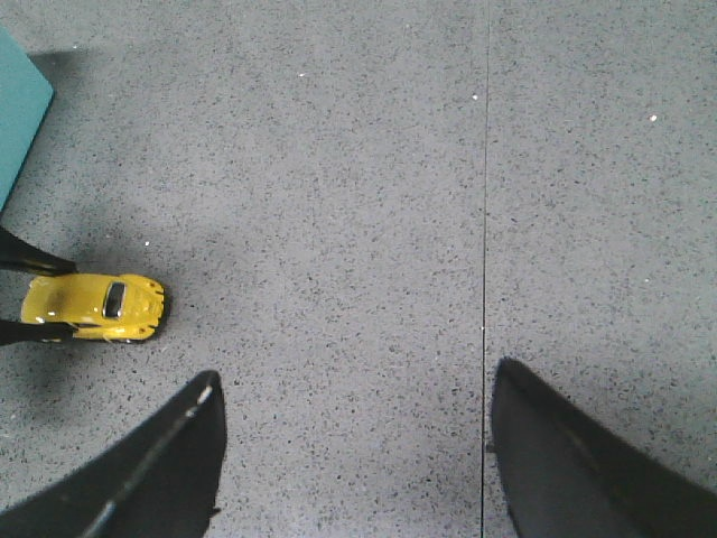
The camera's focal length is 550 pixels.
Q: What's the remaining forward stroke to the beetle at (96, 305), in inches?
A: 9.2 in
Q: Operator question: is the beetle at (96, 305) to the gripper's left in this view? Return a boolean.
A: True
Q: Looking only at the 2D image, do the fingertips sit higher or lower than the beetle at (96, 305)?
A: Lower
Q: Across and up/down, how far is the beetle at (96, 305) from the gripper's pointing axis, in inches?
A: Left: 6.9 in, down: 3.5 in
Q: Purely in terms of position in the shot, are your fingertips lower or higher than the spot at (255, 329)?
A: Lower
